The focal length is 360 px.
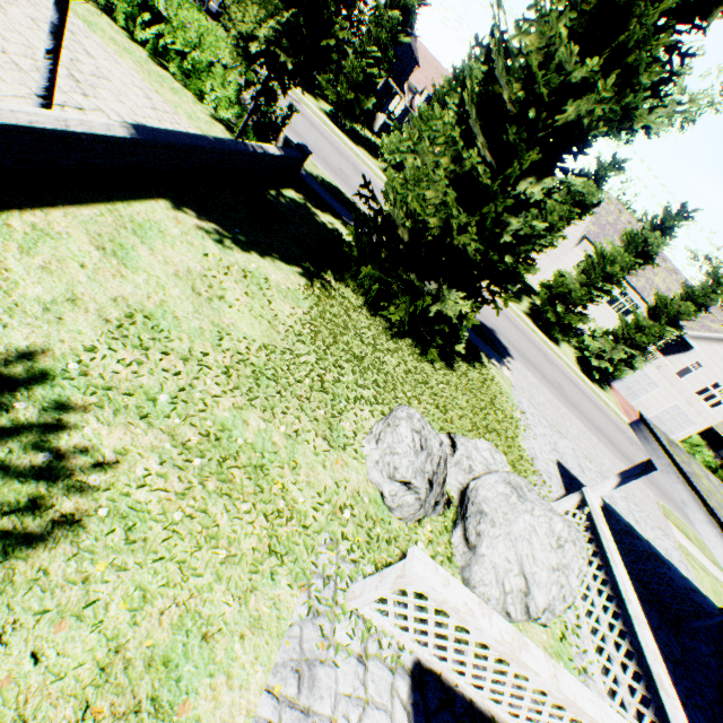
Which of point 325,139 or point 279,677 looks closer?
point 279,677

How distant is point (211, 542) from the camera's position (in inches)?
137

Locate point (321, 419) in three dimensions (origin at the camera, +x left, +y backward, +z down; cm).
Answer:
(62, -556, 89)

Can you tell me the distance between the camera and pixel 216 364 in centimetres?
493

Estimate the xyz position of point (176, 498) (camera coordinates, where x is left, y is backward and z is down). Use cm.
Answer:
(181, -354, 134)

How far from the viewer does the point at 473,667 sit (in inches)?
180

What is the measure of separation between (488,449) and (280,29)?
10.3 meters

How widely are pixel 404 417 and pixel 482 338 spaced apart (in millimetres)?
10156

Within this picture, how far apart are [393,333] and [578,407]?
606 inches

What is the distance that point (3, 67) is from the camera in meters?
5.92

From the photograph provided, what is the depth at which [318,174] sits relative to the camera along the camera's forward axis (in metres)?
14.2

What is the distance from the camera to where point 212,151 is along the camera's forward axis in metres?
7.63

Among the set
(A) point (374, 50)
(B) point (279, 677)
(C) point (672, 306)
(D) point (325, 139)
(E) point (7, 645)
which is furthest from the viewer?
(C) point (672, 306)

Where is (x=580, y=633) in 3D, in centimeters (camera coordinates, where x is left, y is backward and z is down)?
(-395, -654, 491)

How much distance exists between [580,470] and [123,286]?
46.7 feet

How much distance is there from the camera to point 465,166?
7184 millimetres

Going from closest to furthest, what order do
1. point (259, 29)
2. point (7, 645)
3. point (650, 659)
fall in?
point (7, 645), point (650, 659), point (259, 29)

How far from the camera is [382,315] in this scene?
9.49 metres

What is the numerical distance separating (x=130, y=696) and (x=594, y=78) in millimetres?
9504

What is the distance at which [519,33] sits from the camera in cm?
600

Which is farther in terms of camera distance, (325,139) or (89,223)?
(325,139)

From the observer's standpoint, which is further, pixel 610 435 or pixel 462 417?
pixel 610 435

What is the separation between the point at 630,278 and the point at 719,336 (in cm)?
843
